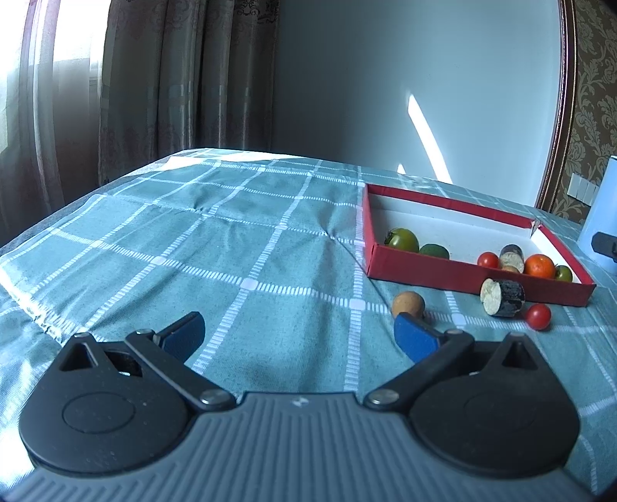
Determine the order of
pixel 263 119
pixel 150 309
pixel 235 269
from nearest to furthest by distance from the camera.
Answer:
pixel 150 309, pixel 235 269, pixel 263 119

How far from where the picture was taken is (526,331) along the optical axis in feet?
0.640

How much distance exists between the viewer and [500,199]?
589mm

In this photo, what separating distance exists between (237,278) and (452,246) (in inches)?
10.14

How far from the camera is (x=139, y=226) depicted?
0.291 meters

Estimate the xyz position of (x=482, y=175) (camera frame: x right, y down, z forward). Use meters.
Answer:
(0.732, -0.278, 0.956)

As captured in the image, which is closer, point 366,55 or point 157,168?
point 157,168

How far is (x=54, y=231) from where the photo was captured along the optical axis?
0.857 feet

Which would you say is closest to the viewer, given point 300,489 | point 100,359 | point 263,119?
point 300,489

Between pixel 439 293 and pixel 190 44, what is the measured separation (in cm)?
90.6

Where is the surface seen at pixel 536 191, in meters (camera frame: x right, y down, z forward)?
(0.909, -0.203, 0.808)

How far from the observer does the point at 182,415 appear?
0.051 m

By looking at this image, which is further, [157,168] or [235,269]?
[157,168]

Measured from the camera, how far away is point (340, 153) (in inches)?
47.50

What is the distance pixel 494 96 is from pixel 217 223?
1.113 metres

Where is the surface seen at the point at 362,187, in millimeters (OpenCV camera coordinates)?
(108, -98, 480)

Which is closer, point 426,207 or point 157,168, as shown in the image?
point 426,207

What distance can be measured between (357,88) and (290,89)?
306mm

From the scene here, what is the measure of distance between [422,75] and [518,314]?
104.1 centimetres

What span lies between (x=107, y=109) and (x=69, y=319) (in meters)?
0.695

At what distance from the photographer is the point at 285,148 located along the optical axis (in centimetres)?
129.7

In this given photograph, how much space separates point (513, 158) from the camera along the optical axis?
33.86 inches

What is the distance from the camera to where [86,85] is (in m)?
0.527
